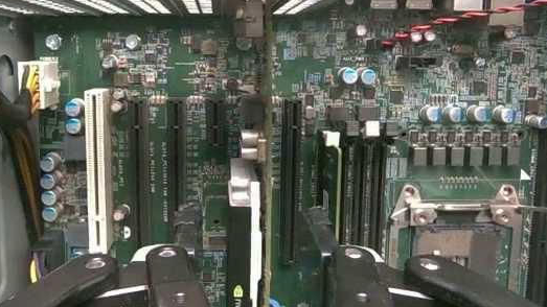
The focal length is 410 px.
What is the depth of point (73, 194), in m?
0.225
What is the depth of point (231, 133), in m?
0.224
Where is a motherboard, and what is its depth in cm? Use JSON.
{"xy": [408, 137], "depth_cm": 22.7}
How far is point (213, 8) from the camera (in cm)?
18.9
